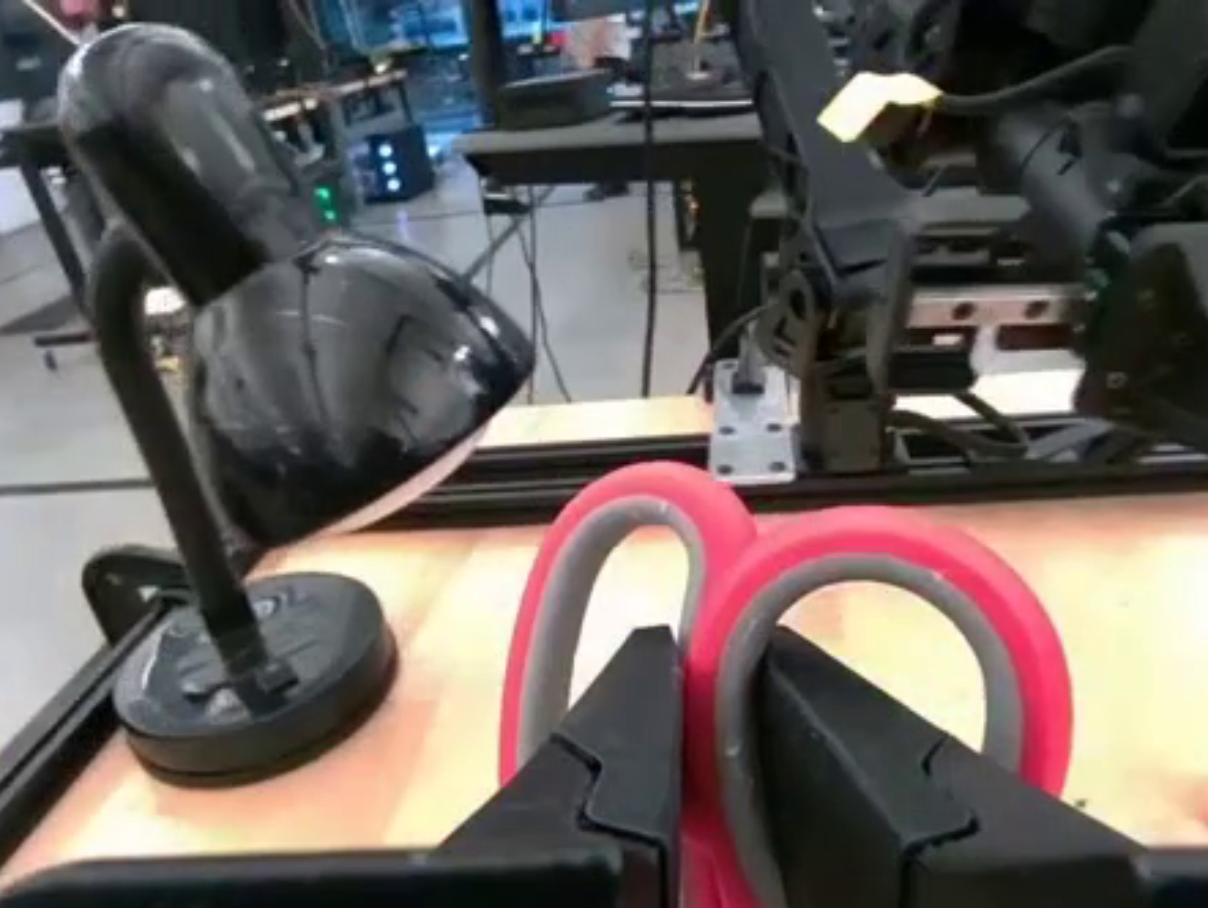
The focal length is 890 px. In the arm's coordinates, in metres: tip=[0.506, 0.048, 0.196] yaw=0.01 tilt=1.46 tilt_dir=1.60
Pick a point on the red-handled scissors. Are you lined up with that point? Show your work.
Red-handled scissors: at (755, 572)
Spot straight below the gripper: (715, 655)
Error right in the image: about 0.005 m
Error up in the image: about -0.010 m (measured in the arm's xy plane; from this camera angle, the point appears above the landing spot)
Image right, in the arm's axes = (cos(yaw), sin(yaw)) = (cos(0.01), sin(0.01)) = (1.000, 0.010)
Image up, in the arm's axes = (-sin(yaw), cos(yaw)) = (-0.010, 1.000)
Move = error right * image right + error up * image up = 0.005 * (1.000, 0.010) + (-0.010) * (-0.010, 1.000) = (0.005, -0.010) m
Target = tip + move = (0.506, 0.048) + (0.005, -0.010) = (0.511, 0.038) m
Length of the move = sqrt(0.005^2 + (-0.010)^2) = 0.011 m
Lined up (within 0.02 m)? 0.011 < 0.02, so yes
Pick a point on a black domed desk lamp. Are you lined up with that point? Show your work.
Black domed desk lamp: at (362, 359)
Spot straight below the gripper: (715, 655)
Error right in the image: about -0.102 m
Error up in the image: about 0.190 m
Image right, in the arm's axes = (cos(yaw), sin(yaw)) = (cos(0.01), sin(0.01)) = (1.000, 0.010)
Image up, in the arm's axes = (-sin(yaw), cos(yaw)) = (-0.010, 1.000)
Move = error right * image right + error up * image up = -0.102 * (1.000, 0.010) + 0.190 * (-0.010, 1.000) = (-0.104, 0.189) m
Target = tip + move = (0.506, 0.048) + (-0.104, 0.189) = (0.402, 0.237) m
Length of the move = sqrt((-0.104)^2 + 0.189^2) = 0.216 m
Lined up (within 0.02 m)? 0.216 >= 0.02, so no
